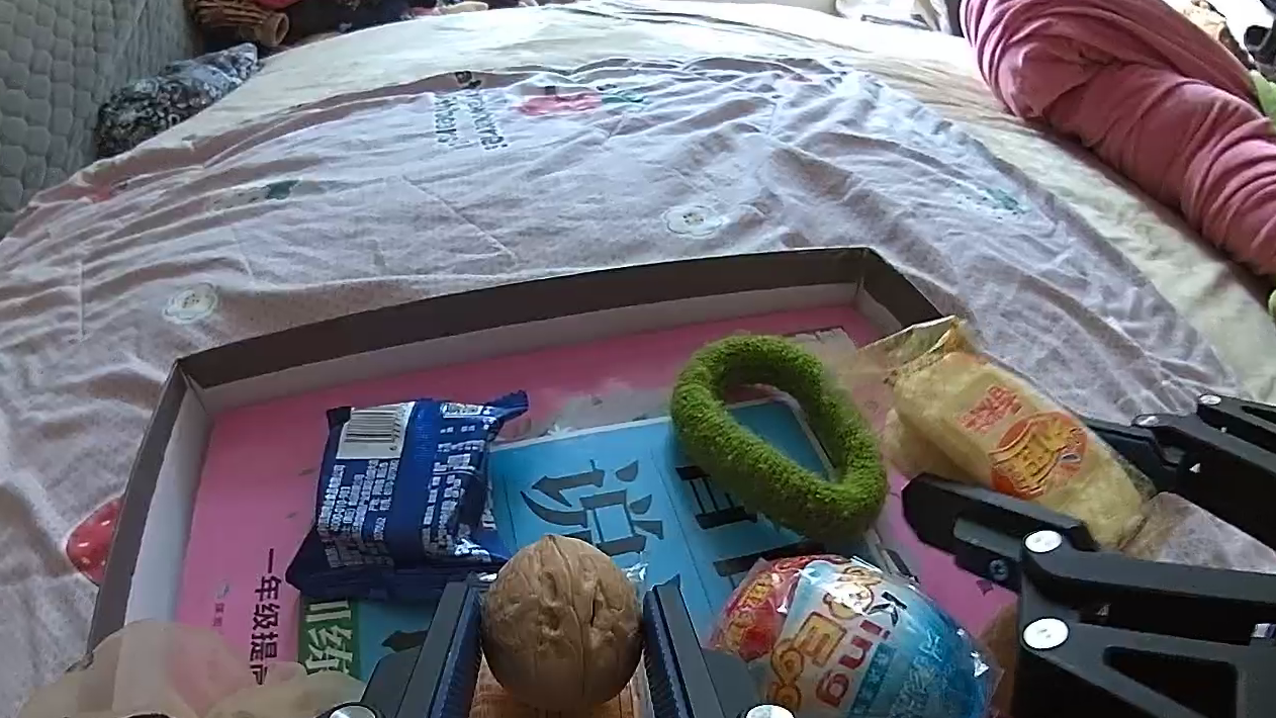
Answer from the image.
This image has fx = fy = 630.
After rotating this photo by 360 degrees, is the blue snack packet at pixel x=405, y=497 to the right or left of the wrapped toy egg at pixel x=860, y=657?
Left
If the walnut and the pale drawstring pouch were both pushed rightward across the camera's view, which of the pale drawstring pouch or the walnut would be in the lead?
The walnut
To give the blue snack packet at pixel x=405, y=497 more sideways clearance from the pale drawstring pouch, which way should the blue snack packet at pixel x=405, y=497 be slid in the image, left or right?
Right
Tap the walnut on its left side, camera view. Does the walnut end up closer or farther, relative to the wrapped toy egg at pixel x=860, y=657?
Closer
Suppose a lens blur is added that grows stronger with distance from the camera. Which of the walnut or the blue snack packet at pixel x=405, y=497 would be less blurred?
The walnut
